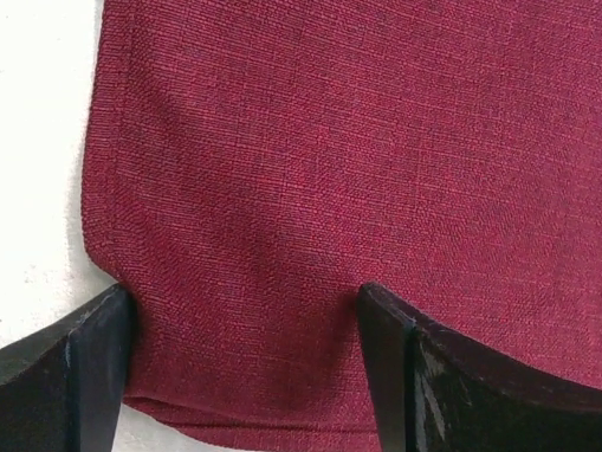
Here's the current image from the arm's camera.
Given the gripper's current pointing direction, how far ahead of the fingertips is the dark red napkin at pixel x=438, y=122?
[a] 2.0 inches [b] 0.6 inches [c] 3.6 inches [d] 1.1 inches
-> [a]
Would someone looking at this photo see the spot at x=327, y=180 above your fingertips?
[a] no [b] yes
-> [b]
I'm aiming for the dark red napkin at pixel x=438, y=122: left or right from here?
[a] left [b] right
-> [b]
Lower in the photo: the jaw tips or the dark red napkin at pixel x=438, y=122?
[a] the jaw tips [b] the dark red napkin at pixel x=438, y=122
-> [a]
